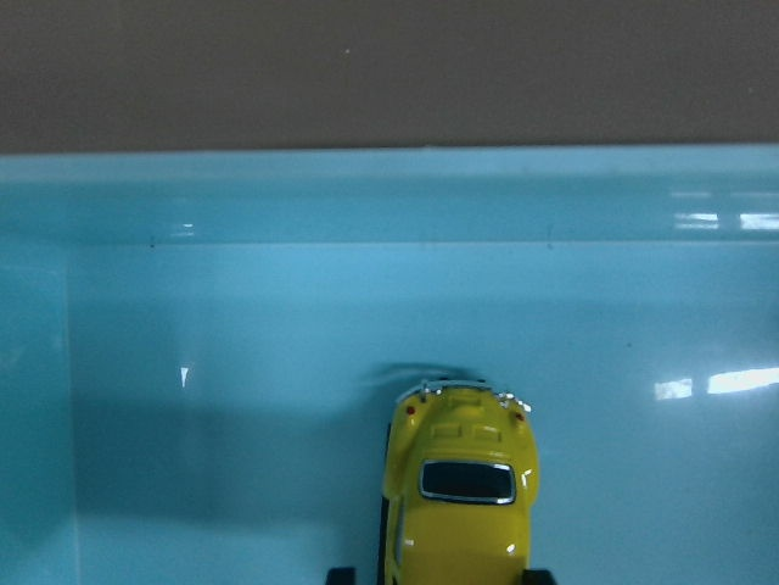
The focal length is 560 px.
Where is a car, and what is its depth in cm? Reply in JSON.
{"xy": [460, 457], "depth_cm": 15.4}
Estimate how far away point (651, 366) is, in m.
0.182
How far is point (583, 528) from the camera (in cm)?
18.5
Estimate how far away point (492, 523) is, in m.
0.147
